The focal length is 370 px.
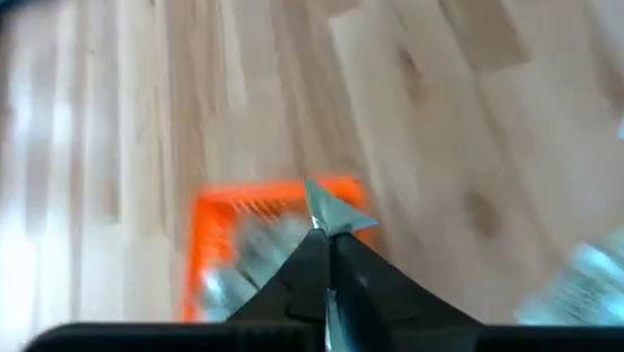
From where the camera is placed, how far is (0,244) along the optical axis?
0.35 metres

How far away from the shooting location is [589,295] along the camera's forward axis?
208mm

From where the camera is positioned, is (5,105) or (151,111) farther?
(5,105)

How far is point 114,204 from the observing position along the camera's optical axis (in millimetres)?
325

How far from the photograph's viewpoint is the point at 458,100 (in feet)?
0.88

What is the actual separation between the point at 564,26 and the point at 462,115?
0.09 meters

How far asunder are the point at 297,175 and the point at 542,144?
0.17 metres

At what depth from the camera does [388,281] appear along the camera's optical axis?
0.07 metres

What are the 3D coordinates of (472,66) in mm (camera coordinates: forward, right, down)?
(274, 117, -80)

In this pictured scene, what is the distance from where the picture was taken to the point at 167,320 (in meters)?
0.28

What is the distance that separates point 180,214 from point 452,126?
0.22 metres

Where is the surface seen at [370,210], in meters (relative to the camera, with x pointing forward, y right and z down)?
(0.262, 0.041, 0.025)

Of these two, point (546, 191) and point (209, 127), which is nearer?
point (546, 191)

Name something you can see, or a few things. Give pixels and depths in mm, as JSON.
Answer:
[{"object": "bin", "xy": [213, 246], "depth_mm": 242}]

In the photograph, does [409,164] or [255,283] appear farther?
[409,164]

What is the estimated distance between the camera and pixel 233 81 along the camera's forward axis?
12.99 inches

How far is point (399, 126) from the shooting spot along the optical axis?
0.28 m

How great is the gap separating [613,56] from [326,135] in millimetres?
199
